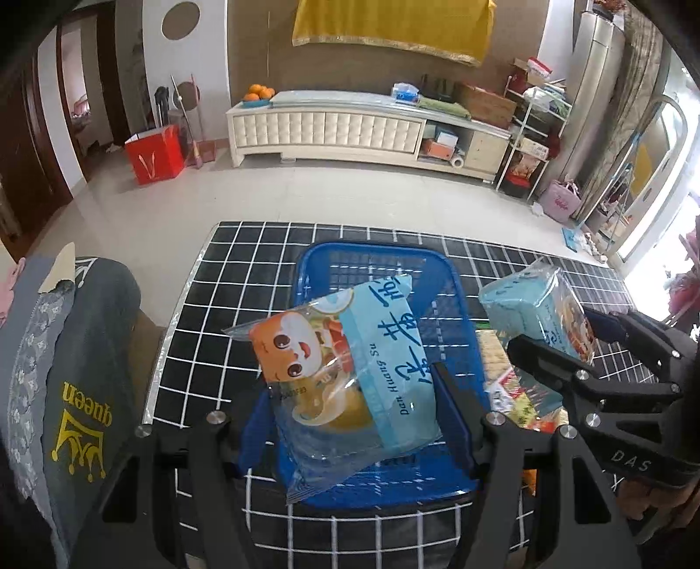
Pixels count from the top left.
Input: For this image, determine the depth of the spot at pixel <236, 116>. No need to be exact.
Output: The depth is 118 centimeters.
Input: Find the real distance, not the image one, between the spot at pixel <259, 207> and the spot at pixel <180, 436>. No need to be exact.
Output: Just about 133 centimeters.
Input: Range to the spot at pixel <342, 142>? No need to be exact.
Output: Maybe 139 centimeters.
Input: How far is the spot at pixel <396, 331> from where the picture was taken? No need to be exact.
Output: Roughly 11 centimeters from the viewpoint.
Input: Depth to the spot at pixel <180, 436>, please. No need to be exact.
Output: About 6 centimeters.
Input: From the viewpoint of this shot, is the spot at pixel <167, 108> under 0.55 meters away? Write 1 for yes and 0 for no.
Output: 0
